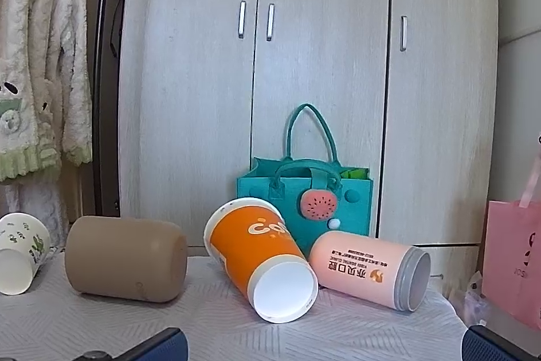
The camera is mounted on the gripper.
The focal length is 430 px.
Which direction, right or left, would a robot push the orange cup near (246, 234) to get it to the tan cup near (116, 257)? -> Left
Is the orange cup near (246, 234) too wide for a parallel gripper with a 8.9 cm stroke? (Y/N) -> N
